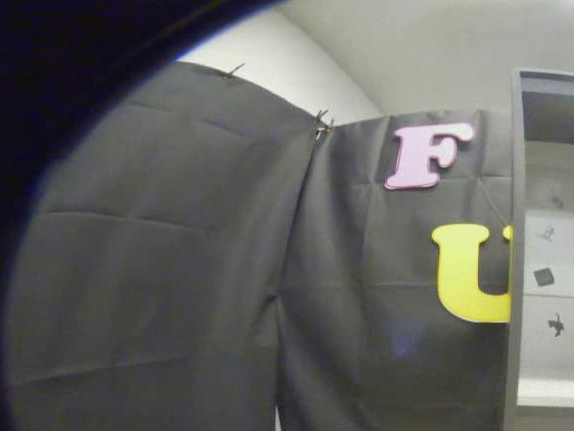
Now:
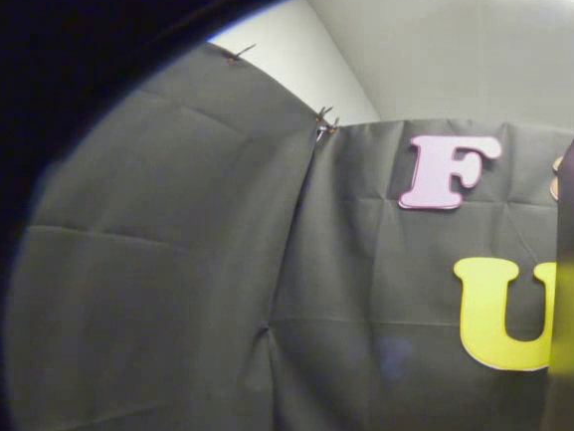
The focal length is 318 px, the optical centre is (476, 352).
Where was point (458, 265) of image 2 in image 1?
[435, 232]
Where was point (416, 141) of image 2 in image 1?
[399, 133]
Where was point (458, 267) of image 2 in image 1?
[435, 234]
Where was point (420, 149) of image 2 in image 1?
[402, 139]
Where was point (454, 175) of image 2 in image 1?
[431, 158]
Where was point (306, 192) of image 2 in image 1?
[308, 182]
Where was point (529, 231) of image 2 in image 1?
[500, 199]
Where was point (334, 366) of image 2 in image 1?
[330, 326]
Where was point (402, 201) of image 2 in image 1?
[387, 184]
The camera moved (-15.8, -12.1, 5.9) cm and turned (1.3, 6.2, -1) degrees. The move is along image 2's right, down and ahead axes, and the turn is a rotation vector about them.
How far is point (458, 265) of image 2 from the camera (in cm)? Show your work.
In image 1: (435, 232)
Lens distortion: too large to triangulate
Estimated depth ~ 78.1 cm
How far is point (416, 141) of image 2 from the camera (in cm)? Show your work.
In image 1: (399, 133)
Lens distortion: too large to triangulate
Estimated depth ~ 76.4 cm
